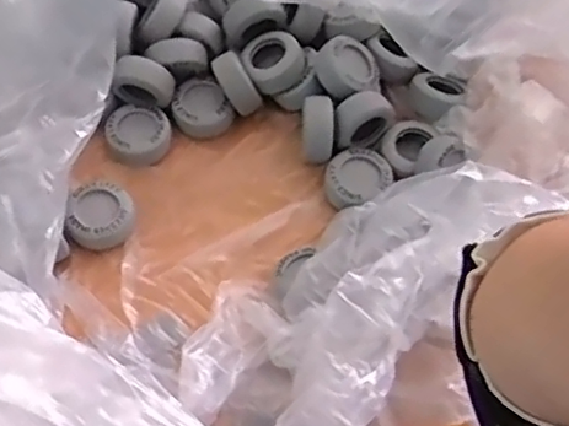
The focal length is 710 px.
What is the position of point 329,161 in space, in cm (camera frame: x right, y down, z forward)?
(3.5, -4.0, 55.0)

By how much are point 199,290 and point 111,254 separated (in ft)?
0.245

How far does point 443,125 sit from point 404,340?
19.2cm

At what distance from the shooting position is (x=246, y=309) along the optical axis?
48.7cm

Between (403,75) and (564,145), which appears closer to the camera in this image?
(564,145)

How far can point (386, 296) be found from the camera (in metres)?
0.428

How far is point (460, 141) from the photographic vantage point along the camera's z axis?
530 mm

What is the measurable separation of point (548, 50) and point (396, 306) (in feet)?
0.780

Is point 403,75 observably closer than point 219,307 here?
No

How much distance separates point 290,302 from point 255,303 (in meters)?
0.027

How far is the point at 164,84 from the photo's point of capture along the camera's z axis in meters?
0.555

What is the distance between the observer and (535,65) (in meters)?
0.550

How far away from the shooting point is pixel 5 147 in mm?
424

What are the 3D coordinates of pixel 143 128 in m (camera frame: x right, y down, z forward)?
(-0.112, -0.067, 0.558)

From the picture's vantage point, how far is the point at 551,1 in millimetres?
504

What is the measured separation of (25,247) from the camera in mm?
413

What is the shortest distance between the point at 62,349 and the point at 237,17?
32.6 cm

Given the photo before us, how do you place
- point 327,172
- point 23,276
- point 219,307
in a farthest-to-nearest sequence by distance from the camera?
point 327,172 → point 219,307 → point 23,276

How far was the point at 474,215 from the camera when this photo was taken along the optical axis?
0.453 m

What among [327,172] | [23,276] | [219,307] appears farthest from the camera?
[327,172]

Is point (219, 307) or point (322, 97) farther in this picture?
point (322, 97)

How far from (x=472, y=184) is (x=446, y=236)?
3.6 centimetres

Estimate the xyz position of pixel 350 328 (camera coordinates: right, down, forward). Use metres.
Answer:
(0.039, 0.068, 0.424)
